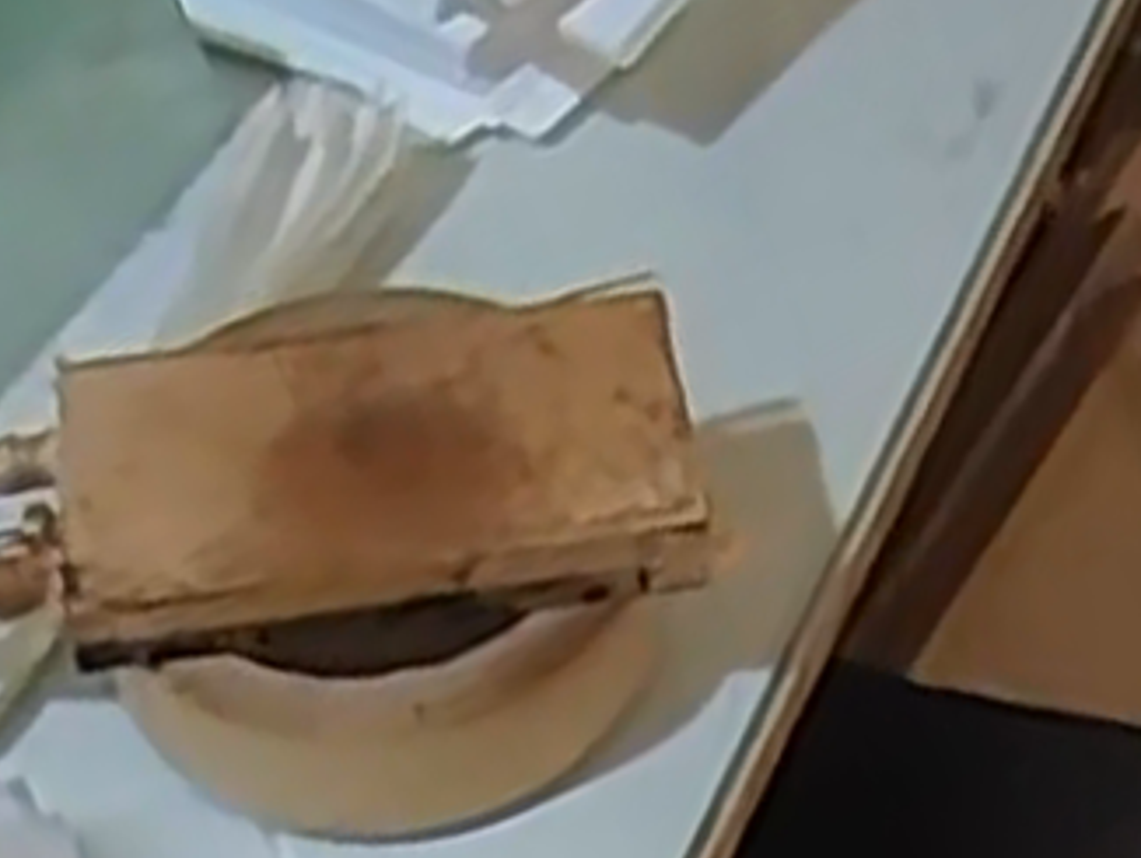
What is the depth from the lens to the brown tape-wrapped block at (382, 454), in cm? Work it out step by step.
Edge pixels: (54, 517), (694, 424)
Actual span parallel to the image plane ≈ 10.3 cm
Apparent span = √((694 − 54)² + (517 − 424)²) = 647 px
Focal length ≈ 2420 px
Depth = focal length × actual span ÷ apparent span = 2420 × 10.3 ÷ 647 = 38.5 cm
